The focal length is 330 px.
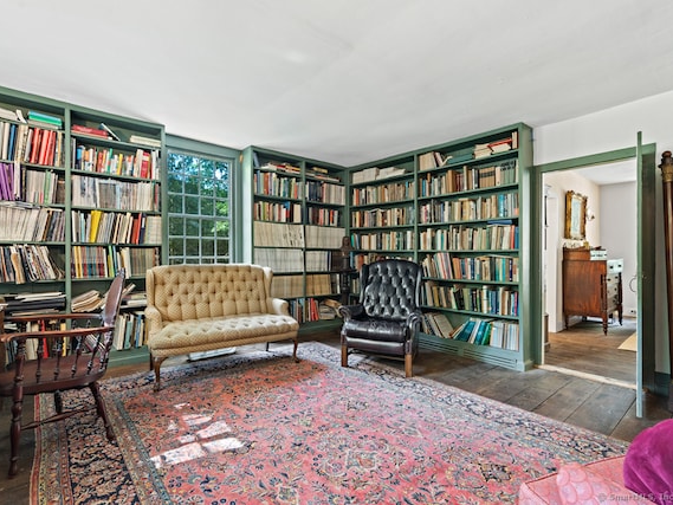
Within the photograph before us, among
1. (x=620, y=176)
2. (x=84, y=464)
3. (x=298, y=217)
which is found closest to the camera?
(x=84, y=464)

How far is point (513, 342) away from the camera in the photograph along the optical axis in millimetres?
3390

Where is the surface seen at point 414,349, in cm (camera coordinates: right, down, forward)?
(76, 96, 326)

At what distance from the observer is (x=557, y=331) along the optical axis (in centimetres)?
507

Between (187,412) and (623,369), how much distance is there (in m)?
4.01

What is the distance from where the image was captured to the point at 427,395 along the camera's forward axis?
261 centimetres

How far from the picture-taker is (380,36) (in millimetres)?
2034

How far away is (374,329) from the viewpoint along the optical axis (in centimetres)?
315

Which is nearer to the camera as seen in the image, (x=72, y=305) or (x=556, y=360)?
(x=72, y=305)

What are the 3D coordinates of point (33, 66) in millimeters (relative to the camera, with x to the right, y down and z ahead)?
(-2239, -1371, 2391)

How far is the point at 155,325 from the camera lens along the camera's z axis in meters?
2.82

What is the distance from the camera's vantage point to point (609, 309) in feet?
16.7

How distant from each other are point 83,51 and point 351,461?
10.1ft

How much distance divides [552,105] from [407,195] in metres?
1.86

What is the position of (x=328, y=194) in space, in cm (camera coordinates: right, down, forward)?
(-13, -87, 499)

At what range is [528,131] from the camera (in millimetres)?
3445

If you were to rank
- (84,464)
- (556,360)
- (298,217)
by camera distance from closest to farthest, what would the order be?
(84,464), (556,360), (298,217)

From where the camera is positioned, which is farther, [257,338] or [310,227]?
[310,227]

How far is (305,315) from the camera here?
15.1ft

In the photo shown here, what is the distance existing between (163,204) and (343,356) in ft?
8.20

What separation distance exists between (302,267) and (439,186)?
211 cm

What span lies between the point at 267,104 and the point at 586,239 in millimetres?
5936
